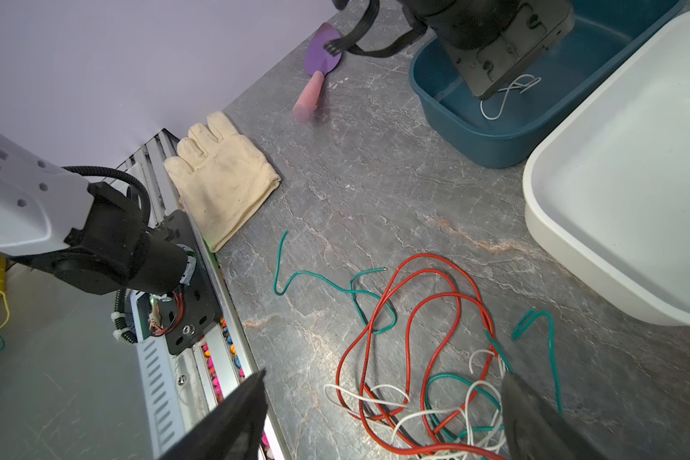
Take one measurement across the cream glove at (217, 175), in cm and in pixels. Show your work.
Actual span: about 13.5 cm
Edge pixels: (186, 207), (251, 142)
Span in the image = sqrt((251 - 186)^2 + (207 - 142)^2) = 92 px
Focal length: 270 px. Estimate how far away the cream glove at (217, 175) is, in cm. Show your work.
Depth = focal length * actual span / span in the image = 270 * 13.5 / 92 = 39.6 cm
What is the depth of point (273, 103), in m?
0.465
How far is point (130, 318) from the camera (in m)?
0.369
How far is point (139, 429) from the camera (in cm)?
30.1
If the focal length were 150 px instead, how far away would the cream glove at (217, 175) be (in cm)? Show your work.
Depth = focal length * actual span / span in the image = 150 * 13.5 / 92 = 22.0 cm
